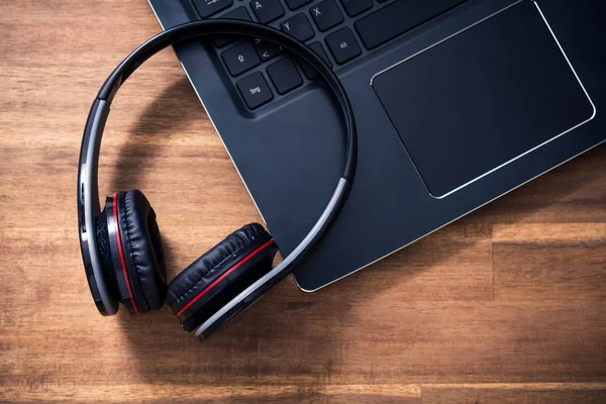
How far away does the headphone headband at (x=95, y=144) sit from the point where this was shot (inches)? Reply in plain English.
The range from the camera to the headphone headband at (x=95, y=144) is 20.5 in.
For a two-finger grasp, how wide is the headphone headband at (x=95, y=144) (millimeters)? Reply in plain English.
Width-wise, the headphone headband at (x=95, y=144) comes in at 147 mm.
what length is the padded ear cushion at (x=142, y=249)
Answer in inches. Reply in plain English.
The maximum extent of the padded ear cushion at (x=142, y=249) is roughly 2.6 in.
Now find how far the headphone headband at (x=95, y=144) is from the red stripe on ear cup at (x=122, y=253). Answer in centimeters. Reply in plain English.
A string stretched from the red stripe on ear cup at (x=122, y=253) to the headphone headband at (x=95, y=144) would measure 6.3 cm.
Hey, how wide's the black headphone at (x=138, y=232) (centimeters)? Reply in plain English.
The breadth of the black headphone at (x=138, y=232) is about 16.9 cm.
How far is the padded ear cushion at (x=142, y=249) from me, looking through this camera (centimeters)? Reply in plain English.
The camera is separated from the padded ear cushion at (x=142, y=249) by 51.2 cm.
